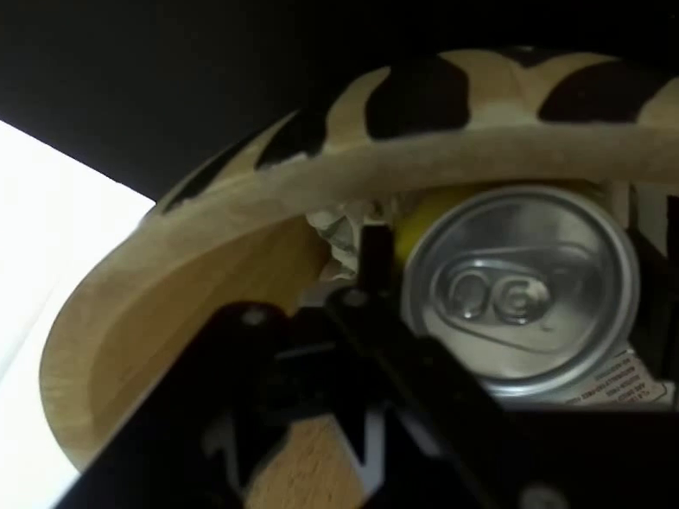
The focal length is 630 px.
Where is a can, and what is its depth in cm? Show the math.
Position in the image: (521, 265)
Edges: (441, 216), (614, 354)
Size in pixels = √((614 - 441)² + (354 - 216)²) = 221 px
Actual size ≈ 5.3 cm
Depth = focal length × actual size / size in pixels = 630 × 5.3 / 221 = 15.1 cm
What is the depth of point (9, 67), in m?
0.301
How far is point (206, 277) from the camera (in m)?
0.249
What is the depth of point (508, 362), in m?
0.151
